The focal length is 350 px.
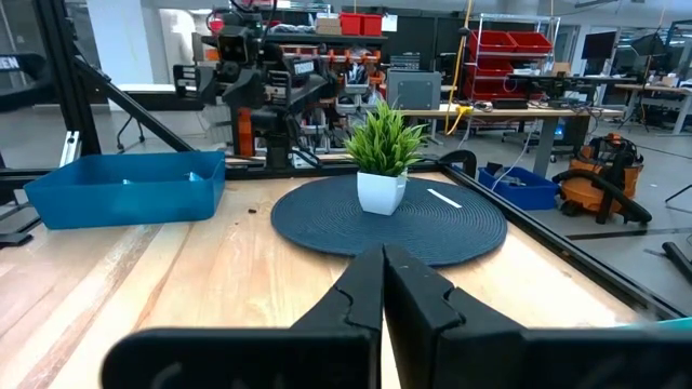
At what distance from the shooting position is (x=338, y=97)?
237.5cm

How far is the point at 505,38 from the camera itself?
455.8 cm

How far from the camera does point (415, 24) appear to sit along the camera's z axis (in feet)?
14.715

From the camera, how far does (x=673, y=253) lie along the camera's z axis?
2061mm

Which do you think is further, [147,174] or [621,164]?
[621,164]

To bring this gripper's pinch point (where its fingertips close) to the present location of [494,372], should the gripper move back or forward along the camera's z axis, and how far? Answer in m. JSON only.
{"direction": "back", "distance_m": 0.067}

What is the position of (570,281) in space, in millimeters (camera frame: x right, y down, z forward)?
(259, 98, 405)

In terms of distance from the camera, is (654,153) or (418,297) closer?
(418,297)

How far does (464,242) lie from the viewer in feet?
1.578

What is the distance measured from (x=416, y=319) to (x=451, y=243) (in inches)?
16.89

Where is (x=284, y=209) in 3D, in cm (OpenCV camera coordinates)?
(-10.5, 2.0, 58.4)

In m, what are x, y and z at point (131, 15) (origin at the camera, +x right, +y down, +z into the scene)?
(-2.506, -2.099, 4.015)

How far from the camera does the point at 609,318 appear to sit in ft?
1.140

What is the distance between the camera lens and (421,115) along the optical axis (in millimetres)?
2420

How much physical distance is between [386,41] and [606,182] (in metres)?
1.833

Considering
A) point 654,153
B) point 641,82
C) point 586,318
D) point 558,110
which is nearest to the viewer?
point 586,318

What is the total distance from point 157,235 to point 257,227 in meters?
0.141

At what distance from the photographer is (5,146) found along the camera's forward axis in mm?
3432

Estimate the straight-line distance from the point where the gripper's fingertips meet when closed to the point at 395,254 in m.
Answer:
0.014

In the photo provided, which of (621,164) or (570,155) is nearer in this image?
(621,164)

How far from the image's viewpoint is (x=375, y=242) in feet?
1.576

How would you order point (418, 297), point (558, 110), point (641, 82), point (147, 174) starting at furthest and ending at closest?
point (641, 82), point (558, 110), point (147, 174), point (418, 297)

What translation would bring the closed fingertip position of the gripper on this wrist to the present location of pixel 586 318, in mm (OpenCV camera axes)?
(228, 103, 238)

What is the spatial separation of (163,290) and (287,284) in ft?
0.440

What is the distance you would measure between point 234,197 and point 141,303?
29.6 centimetres

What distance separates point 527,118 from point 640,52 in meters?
3.637

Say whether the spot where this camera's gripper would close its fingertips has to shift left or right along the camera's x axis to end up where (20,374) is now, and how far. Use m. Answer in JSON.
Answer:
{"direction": "left", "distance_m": 0.274}
